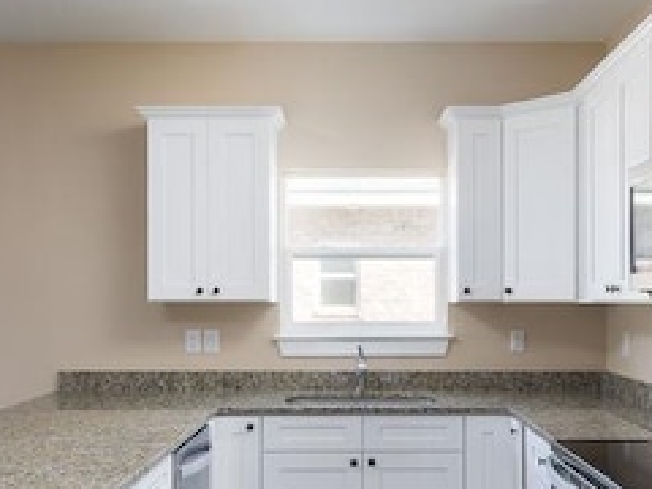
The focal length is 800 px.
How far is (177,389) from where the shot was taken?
160 inches

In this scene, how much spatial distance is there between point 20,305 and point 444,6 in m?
2.56

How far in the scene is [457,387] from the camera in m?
3.99

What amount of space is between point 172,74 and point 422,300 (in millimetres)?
1727

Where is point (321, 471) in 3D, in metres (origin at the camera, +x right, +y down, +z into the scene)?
(-0.01, 1.02, 3.49)

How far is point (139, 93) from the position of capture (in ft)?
13.9

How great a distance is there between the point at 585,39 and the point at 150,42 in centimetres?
221

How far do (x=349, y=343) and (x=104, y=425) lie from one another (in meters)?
1.44

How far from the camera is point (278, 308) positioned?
413 cm

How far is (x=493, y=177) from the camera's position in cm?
380

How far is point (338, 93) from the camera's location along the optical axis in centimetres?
417

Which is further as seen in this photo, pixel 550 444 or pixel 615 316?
pixel 615 316

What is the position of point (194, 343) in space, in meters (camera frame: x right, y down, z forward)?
(-0.66, 0.52, 4.13)

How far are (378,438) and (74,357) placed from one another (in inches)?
66.2

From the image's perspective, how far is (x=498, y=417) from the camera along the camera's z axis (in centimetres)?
346

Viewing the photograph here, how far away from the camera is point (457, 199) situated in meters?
3.84

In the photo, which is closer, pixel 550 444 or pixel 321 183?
pixel 550 444

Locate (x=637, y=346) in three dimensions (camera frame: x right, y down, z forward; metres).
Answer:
(1.42, 0.47, 3.49)

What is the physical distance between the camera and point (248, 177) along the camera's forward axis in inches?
152

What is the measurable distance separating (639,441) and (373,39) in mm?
2471
